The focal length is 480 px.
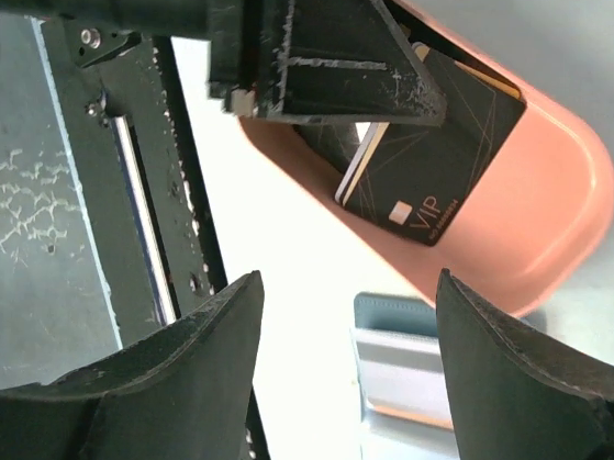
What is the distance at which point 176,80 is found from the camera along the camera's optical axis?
343mm

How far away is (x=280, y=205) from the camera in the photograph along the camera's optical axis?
30.8 cm

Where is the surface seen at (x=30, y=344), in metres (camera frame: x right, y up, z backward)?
(-0.283, -0.117, -0.513)

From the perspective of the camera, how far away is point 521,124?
8.23 inches

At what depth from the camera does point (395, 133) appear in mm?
221

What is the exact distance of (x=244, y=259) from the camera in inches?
13.16

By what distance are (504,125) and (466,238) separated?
5.9cm

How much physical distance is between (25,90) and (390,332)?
0.38 m

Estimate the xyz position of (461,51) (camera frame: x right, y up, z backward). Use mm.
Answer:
(63, 73, -188)

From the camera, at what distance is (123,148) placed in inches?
14.70

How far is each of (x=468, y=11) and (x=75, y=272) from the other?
0.39 metres

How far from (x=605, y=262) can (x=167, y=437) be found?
0.691 ft

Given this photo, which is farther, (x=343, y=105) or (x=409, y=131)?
(x=409, y=131)

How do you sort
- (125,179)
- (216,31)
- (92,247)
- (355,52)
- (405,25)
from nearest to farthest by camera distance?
(216,31) < (355,52) < (405,25) < (125,179) < (92,247)

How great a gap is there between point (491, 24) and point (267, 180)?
16.0 centimetres

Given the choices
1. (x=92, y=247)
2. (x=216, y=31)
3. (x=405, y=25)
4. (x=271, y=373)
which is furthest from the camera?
(x=92, y=247)

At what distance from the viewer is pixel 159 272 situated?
1.250 feet

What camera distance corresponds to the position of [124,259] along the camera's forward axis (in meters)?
0.40

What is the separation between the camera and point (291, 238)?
308mm

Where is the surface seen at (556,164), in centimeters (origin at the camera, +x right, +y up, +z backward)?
(11.4, 3.0, -20.6)

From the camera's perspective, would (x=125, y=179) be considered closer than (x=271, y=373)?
No

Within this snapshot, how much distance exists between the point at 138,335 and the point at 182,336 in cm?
33.9

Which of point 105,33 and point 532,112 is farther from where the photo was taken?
point 105,33
